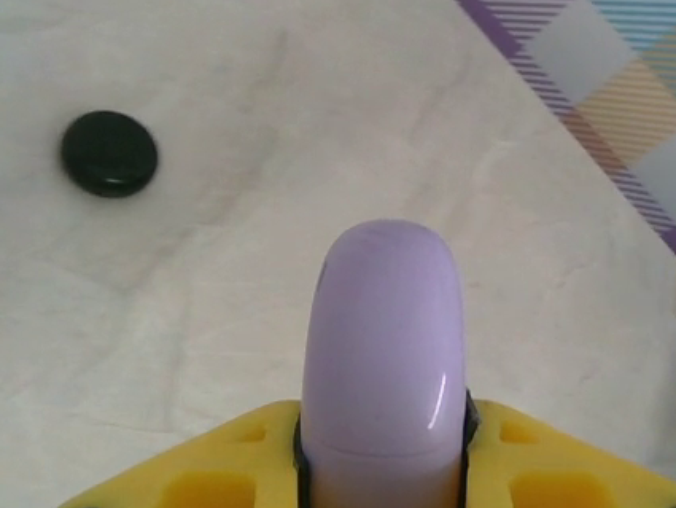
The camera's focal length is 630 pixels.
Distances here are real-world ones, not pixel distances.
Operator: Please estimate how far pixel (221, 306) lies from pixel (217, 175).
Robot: 8.2 centimetres.
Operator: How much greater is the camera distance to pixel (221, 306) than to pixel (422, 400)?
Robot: 26.8 centimetres.
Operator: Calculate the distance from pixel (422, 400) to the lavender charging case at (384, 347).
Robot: 0.7 centimetres.
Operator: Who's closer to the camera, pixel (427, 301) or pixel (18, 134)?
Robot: Pixel (427, 301).
